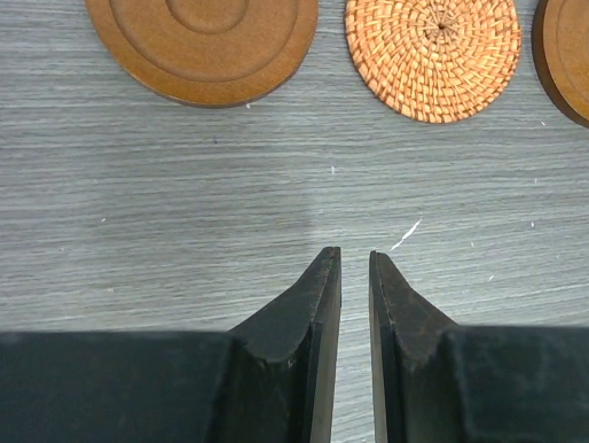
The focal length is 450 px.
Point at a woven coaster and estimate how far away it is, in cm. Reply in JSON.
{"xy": [433, 33], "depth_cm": 25.3}
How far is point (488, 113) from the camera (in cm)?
26.8
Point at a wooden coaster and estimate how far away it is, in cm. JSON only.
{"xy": [204, 13], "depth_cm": 22.3}
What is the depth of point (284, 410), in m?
0.055
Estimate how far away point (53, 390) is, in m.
0.032
